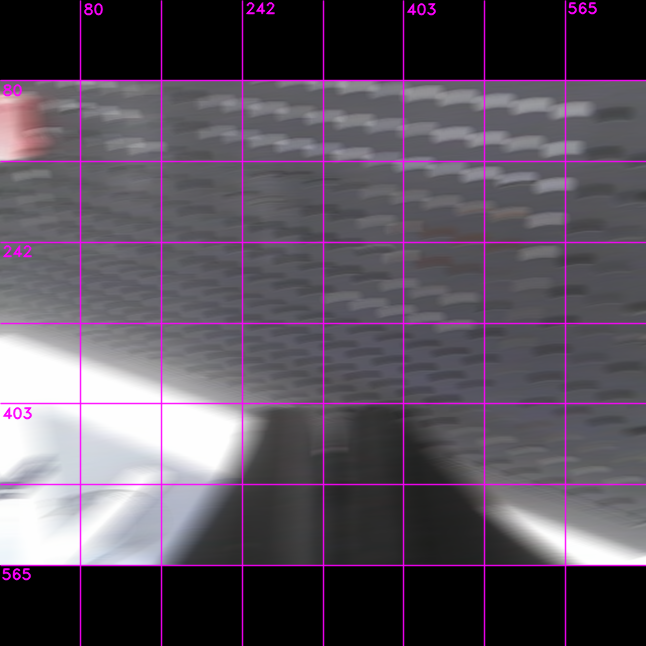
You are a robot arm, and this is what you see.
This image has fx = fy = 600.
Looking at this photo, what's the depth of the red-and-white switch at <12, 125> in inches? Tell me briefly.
That's 14.1 in.
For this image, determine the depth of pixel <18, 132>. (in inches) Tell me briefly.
Depth: 14.3 in.
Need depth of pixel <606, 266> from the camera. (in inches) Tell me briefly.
10.6 in.
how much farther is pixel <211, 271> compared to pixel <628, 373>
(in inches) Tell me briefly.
Just about 3.1 in.
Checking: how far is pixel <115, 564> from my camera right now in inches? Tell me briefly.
Depth: 50.9 in.
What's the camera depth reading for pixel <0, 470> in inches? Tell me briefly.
It's about 41.1 in away.
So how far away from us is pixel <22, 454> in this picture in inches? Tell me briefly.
About 42.7 in from the camera.
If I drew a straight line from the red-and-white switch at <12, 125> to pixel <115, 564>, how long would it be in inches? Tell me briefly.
Approximately 45.0 in.
